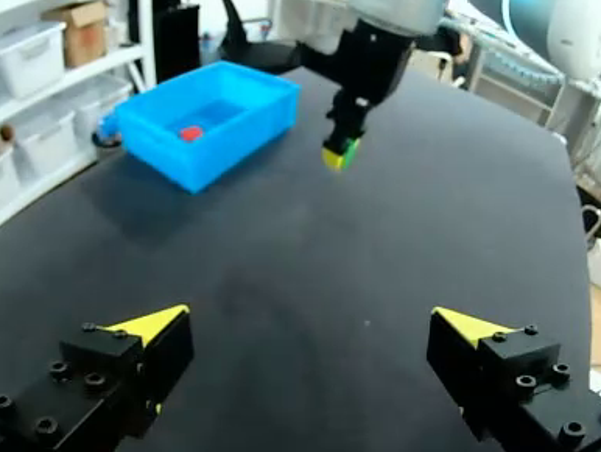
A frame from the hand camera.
I'd like the distance from the camera to point x=432, y=74.
A: 1.60 meters
B: 2.95 meters
Answer: A: 1.60 meters
Can you tell how far point x=330, y=197 is from the camera?
A: 0.40 meters
B: 0.21 meters
C: 1.50 meters
D: 0.78 meters
Answer: A: 0.40 meters
the depth at point x=279, y=421?
A: 0.11 meters
B: 0.05 meters
C: 0.22 meters
D: 0.44 meters
Answer: C: 0.22 meters
Need to know how much deeper point x=31, y=173 is than point x=330, y=158.
A: 4.37 meters
B: 1.32 meters
C: 2.40 meters
D: 0.72 meters
Answer: D: 0.72 meters
